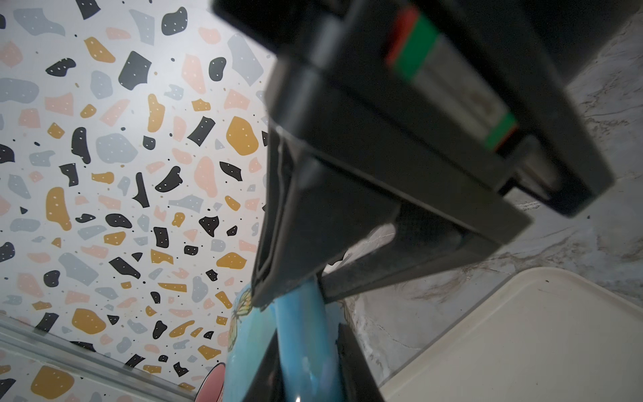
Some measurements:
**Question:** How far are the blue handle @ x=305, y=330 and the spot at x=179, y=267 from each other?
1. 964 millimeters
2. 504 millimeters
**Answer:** 2. 504 millimeters

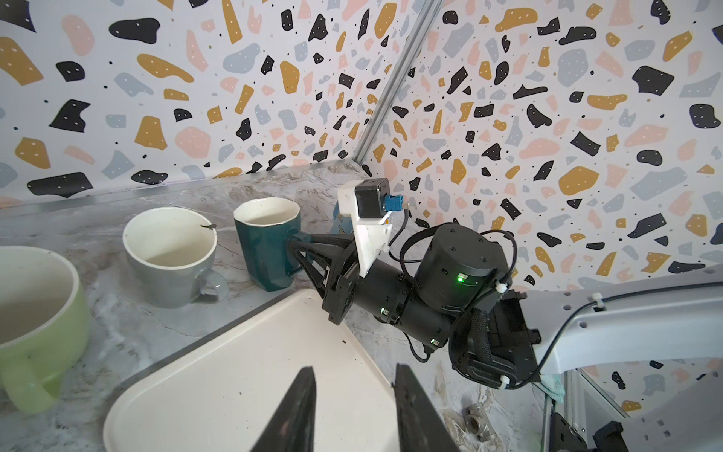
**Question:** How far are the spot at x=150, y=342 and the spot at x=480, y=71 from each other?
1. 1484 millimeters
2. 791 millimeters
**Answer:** 2. 791 millimeters

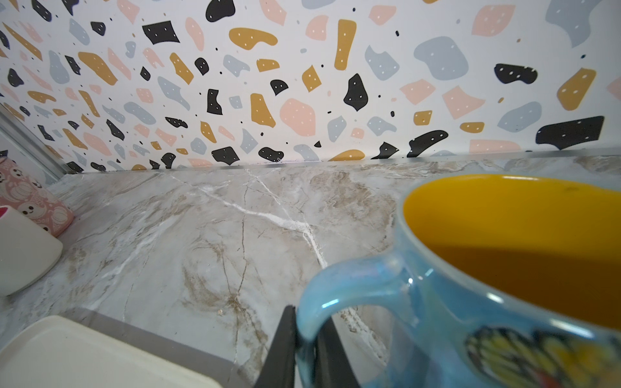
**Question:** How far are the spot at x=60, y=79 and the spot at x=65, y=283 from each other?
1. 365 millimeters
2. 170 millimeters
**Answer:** 1. 365 millimeters

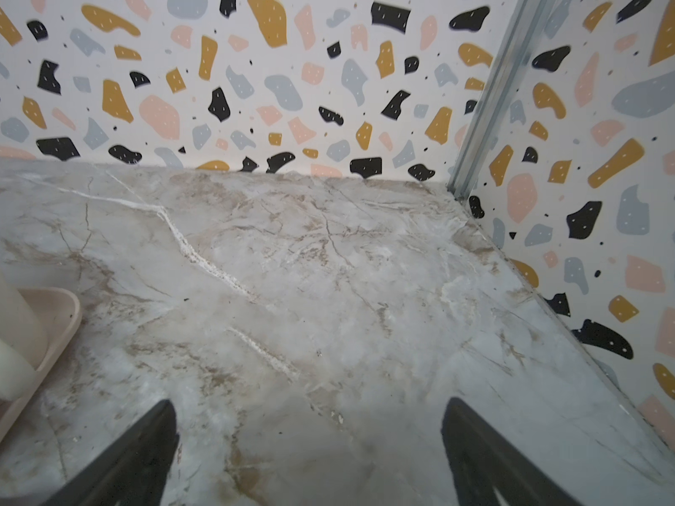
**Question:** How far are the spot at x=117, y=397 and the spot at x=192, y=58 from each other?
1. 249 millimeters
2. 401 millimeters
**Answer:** 2. 401 millimeters

